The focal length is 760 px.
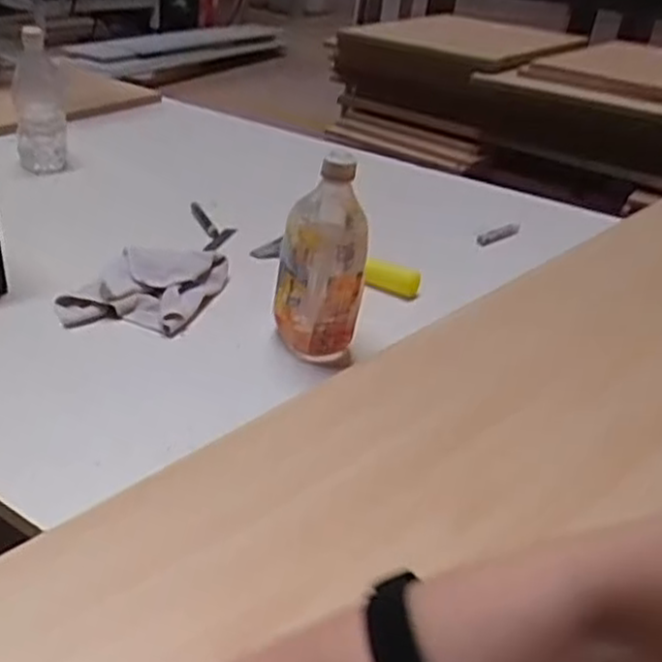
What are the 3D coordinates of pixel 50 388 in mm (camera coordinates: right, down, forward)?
(-288, 58, 748)

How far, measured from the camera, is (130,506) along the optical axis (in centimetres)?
52.1

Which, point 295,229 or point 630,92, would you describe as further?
point 630,92

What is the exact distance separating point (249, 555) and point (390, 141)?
6.498 feet

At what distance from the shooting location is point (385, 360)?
754mm

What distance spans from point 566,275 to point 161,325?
1.746 feet

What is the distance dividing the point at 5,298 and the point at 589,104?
5.839 feet

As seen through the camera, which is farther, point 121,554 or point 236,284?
point 236,284

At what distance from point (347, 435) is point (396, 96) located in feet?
7.418

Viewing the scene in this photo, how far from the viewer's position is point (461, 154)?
2.349 metres

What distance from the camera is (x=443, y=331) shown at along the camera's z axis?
0.854 metres

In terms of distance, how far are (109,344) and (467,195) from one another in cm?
81.9

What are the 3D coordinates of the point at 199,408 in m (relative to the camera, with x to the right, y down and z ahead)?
(-0.136, 0.080, 0.762)

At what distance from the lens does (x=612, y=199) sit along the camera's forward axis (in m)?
2.267

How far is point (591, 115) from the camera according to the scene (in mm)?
2171

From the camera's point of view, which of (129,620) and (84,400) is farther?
(84,400)

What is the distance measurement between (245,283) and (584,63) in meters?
1.751

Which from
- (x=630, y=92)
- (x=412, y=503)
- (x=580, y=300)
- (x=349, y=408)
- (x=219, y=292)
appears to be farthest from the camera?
(x=630, y=92)

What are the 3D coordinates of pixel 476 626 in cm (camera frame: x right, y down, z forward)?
(5.4, 11.1, 27.8)

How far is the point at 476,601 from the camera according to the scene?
0.285 metres

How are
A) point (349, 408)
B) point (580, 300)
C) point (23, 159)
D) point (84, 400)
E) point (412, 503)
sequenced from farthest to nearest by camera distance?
point (23, 159)
point (580, 300)
point (84, 400)
point (349, 408)
point (412, 503)

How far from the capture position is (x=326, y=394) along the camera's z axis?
67.7 cm

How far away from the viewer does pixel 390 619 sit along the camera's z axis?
0.322 metres
